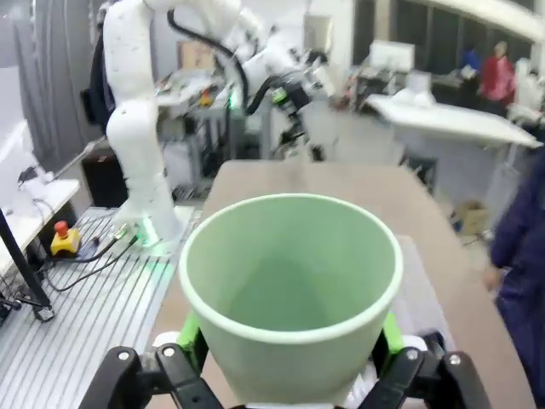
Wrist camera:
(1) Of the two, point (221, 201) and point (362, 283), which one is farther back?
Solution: point (221, 201)
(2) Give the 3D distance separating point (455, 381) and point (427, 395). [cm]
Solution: about 1.6 cm
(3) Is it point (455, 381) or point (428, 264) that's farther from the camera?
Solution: point (428, 264)
